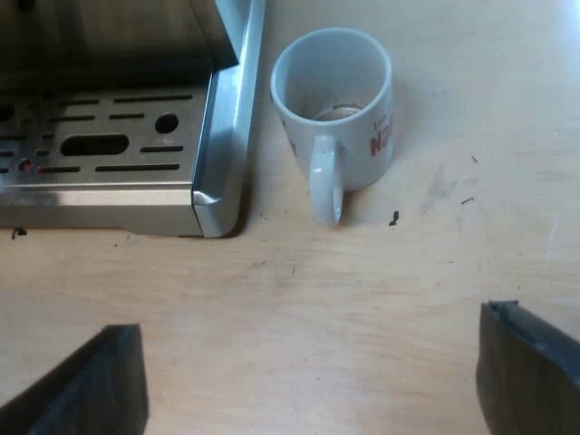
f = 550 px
For the log: distance between the white mug near column 331, row 85 and the white handle near column 324, row 171? Measure in centimetres. ~10.7 centimeters
Let me know the length of the white mug. Measure in centimetres. ~11.9 centimeters
Is it the white handle or the white mug that's farther from the camera? the white mug
How wide must the gripper open to fit around the white mug? Measure in centimetres. ~7.5 centimeters
